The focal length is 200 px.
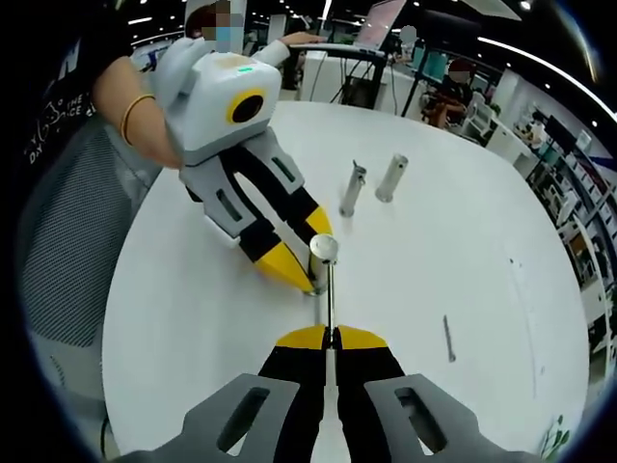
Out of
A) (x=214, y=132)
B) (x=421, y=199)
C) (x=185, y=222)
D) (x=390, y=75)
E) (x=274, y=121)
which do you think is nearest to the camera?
(x=214, y=132)

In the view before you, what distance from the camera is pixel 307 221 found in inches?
6.20

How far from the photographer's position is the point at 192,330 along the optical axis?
0.139 metres

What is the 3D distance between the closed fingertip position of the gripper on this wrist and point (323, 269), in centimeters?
4.1

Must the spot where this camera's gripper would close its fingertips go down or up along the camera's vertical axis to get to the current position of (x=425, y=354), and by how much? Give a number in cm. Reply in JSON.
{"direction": "down", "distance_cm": 5.2}

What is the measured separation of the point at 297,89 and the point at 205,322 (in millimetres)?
3668

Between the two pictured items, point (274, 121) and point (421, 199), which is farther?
point (274, 121)

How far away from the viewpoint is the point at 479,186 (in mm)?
355

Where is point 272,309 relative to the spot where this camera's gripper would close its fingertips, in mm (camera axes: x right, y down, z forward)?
(-47, 2, 40)

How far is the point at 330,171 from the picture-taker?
0.284 m

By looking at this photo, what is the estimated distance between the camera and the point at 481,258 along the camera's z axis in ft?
0.763

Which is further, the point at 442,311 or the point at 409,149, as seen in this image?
the point at 409,149

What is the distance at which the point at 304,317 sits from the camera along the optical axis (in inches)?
6.49

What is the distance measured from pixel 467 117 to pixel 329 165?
7.750 ft

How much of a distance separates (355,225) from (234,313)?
15.7 centimetres

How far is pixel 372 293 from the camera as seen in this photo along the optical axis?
18.6 cm

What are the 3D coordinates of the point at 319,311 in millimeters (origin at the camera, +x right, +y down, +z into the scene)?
(-2, 66, 170)

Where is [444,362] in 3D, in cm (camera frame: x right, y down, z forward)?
(12.4, 12.7, 14.8)

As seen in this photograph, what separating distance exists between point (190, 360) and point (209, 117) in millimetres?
182

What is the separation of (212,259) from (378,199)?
0.214 m

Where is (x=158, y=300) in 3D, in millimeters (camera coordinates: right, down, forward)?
(-160, 64, 145)

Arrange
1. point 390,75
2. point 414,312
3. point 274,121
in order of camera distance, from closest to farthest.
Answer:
point 414,312 → point 274,121 → point 390,75

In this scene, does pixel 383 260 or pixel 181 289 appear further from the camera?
pixel 383 260

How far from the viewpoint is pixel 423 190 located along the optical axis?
0.968ft

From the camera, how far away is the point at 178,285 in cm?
15.9

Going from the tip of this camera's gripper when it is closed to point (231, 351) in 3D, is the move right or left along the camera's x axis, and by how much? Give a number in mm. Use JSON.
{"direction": "left", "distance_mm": 78}

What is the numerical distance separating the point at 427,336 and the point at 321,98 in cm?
206.4
